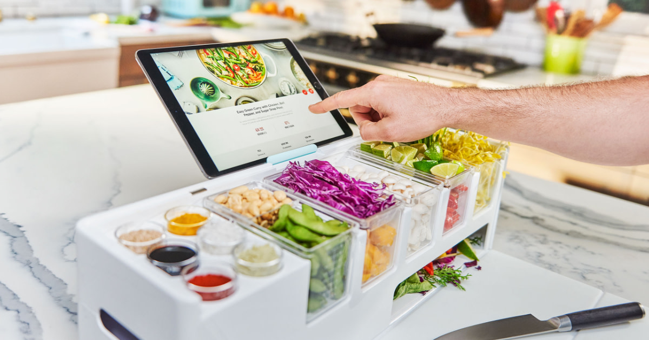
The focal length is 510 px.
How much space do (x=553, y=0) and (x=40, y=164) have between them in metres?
2.68

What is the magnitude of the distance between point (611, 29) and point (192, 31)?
2486 mm

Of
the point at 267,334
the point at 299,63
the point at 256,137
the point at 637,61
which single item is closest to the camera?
the point at 267,334

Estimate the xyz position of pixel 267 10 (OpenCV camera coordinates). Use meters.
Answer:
(-0.43, -1.20, 3.81)

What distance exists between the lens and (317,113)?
1061 mm

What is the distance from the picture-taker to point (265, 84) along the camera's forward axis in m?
1.04

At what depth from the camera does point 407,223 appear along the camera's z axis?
79cm

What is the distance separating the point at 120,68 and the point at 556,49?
246cm

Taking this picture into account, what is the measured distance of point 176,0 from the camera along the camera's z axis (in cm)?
375

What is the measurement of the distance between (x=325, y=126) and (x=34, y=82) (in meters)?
2.07

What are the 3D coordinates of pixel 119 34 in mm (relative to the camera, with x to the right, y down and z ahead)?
(-1184, -783, 2943)

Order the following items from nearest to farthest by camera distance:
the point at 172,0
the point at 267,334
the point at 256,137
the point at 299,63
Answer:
the point at 267,334, the point at 256,137, the point at 299,63, the point at 172,0

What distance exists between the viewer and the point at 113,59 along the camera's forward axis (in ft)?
9.25

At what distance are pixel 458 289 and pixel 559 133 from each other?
0.35 m

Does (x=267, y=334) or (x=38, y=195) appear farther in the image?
(x=38, y=195)

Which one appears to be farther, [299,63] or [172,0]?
[172,0]

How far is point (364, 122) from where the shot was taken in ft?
3.37

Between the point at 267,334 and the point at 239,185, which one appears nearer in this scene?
the point at 267,334

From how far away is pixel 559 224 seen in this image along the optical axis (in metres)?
1.27

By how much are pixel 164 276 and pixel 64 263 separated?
0.48 metres

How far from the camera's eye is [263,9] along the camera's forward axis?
151 inches

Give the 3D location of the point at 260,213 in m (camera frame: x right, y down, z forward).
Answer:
(-0.09, 0.06, 0.73)

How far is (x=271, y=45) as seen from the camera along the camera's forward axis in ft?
3.67
